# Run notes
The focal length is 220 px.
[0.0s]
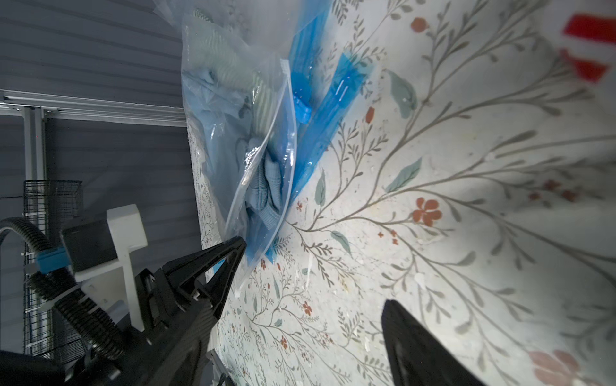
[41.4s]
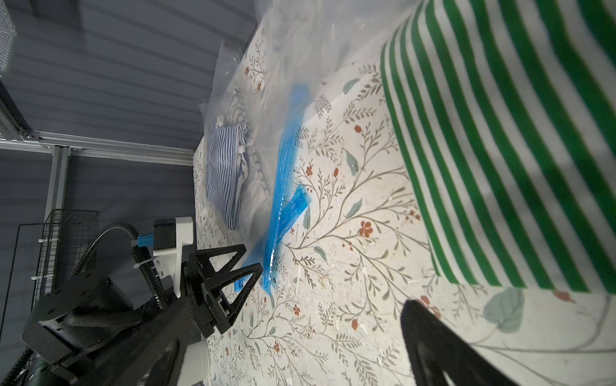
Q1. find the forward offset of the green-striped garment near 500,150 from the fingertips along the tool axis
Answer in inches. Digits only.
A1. 1.6

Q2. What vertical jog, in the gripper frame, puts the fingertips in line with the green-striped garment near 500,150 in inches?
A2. 2.2 up

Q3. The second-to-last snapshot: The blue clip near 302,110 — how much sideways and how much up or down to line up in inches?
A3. 0.1 right / 2.4 up

